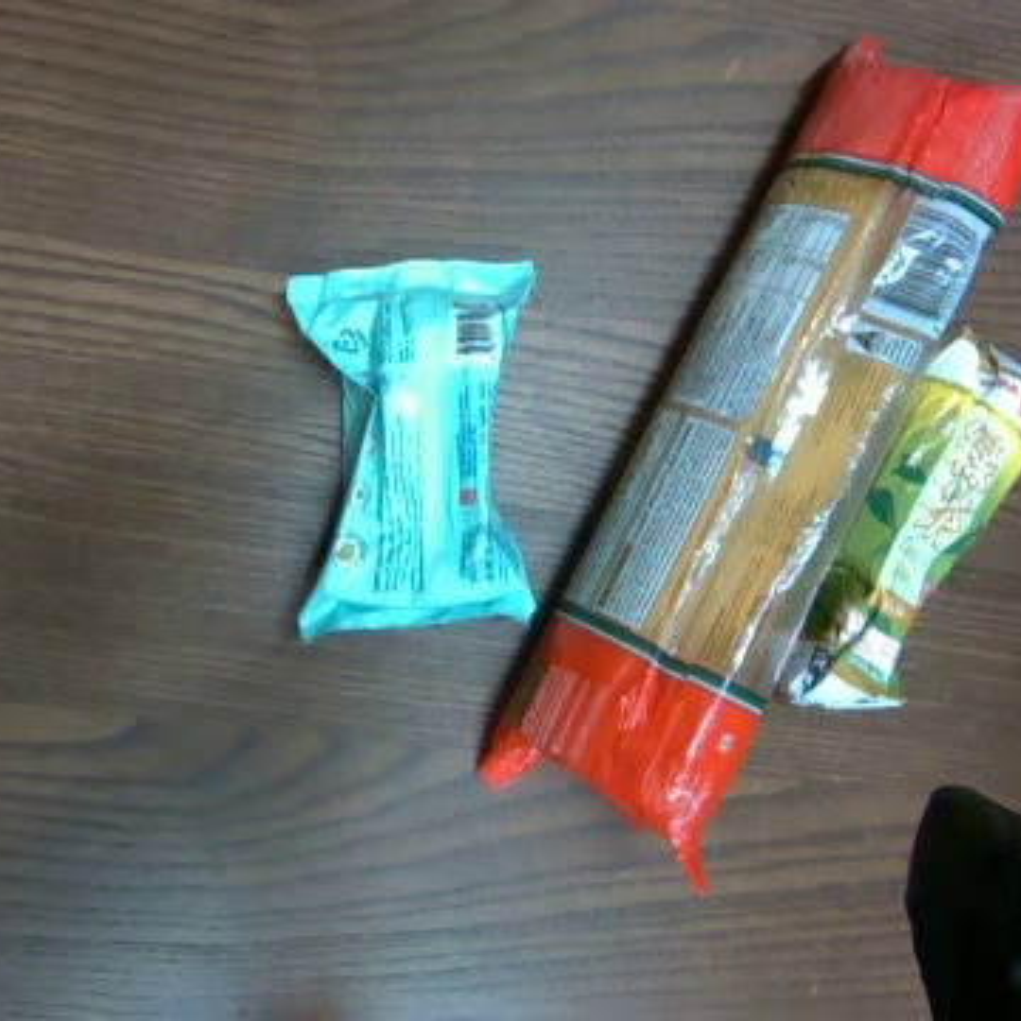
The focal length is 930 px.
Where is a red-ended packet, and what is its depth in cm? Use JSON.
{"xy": [670, 633], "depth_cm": 29.9}
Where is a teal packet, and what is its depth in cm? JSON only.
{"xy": [412, 321], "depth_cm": 30.2}
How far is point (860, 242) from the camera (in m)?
0.305
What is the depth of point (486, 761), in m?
0.333
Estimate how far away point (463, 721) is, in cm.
33.9
